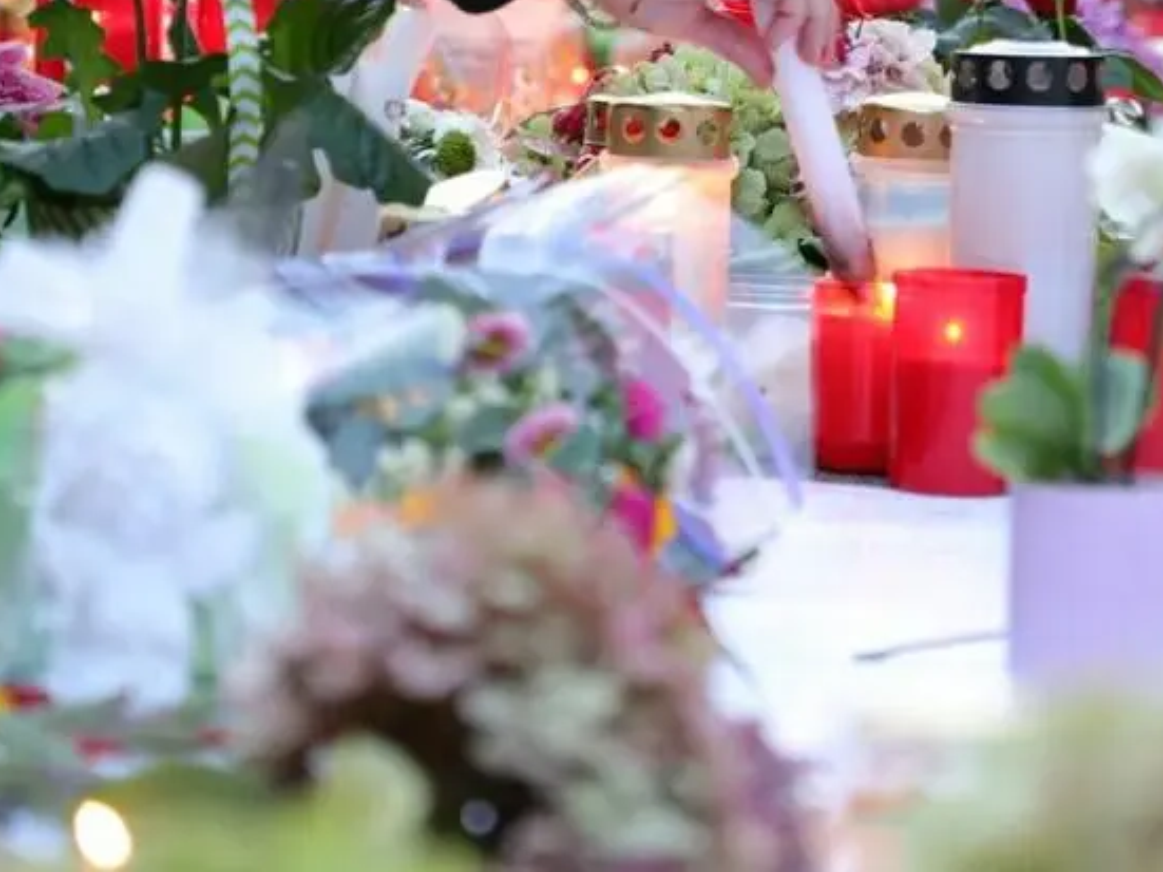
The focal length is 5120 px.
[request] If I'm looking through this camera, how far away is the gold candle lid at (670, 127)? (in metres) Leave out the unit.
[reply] 2.55
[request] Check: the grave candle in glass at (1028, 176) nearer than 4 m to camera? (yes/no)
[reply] Yes.
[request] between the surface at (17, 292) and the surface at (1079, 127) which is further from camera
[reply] surface at (1079, 127)
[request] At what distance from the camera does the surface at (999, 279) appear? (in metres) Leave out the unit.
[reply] 2.51
